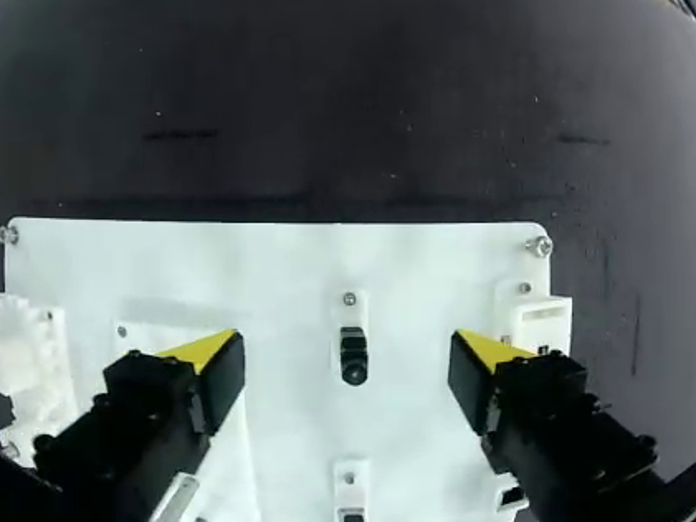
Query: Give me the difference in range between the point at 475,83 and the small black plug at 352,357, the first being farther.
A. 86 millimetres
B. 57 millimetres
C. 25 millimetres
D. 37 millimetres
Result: D. 37 millimetres
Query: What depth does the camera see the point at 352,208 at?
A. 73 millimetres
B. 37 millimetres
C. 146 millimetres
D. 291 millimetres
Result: C. 146 millimetres
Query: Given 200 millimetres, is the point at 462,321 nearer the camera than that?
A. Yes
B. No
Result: A. Yes
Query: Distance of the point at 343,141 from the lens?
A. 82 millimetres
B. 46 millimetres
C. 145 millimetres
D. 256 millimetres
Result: C. 145 millimetres
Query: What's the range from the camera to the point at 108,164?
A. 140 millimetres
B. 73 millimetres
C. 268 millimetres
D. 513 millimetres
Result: A. 140 millimetres
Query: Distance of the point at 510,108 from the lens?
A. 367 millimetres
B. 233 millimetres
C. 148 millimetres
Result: C. 148 millimetres
